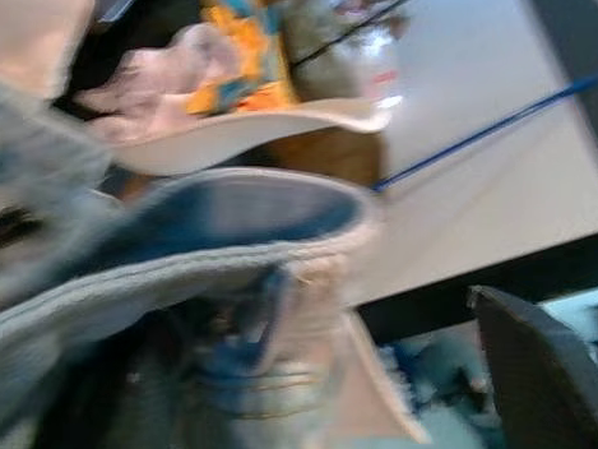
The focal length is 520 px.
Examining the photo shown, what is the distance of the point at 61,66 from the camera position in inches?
18.14

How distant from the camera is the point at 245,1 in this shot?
30.31 inches

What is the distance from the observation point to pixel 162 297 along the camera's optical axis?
0.08m

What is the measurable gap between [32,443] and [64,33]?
0.45 metres

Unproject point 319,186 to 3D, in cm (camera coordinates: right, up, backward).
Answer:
(0.4, 0.7, -9.4)

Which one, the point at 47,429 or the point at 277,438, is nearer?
the point at 47,429

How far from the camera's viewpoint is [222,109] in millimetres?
689

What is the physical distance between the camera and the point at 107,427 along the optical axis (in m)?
0.07

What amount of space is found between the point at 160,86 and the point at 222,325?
611mm

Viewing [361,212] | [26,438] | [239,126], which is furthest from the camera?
[239,126]

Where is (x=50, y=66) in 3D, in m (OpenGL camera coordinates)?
(-0.224, 0.142, -0.456)

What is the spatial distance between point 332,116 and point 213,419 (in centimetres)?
56.4

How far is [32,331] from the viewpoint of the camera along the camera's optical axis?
7.1 cm

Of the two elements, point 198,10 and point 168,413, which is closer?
point 168,413

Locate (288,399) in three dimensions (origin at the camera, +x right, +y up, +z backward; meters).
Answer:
(-0.002, -0.033, -0.095)

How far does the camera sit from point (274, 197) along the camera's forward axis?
0.306ft

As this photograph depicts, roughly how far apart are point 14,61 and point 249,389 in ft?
1.49

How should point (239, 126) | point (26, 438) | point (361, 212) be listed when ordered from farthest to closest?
point (239, 126) → point (361, 212) → point (26, 438)

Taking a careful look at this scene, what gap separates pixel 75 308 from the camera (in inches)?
2.88

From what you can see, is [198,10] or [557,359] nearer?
[557,359]

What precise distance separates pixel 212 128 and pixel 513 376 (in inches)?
24.20

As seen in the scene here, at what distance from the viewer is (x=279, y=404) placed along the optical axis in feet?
0.31
